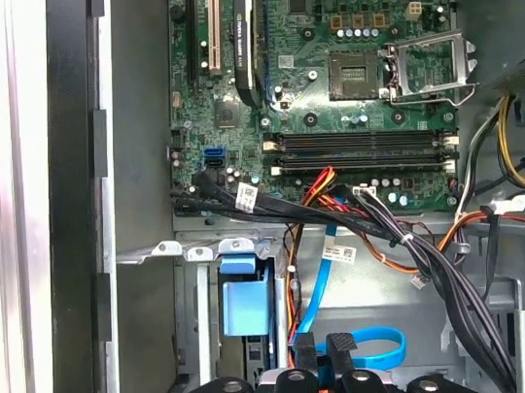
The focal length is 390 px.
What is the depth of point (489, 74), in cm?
28.5
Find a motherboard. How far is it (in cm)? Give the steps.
Pixel: (287, 86)
Opposite edges: (171, 89), (423, 89)
Size in the image = 423 − 171 = 252 px
Actual size ≈ 21.6 cm
Distance from the camera = focal length × actual size ÷ size in the image = 390 × 21.6 ÷ 252 = 33.4 cm
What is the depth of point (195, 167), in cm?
32.9
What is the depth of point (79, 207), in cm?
17.2
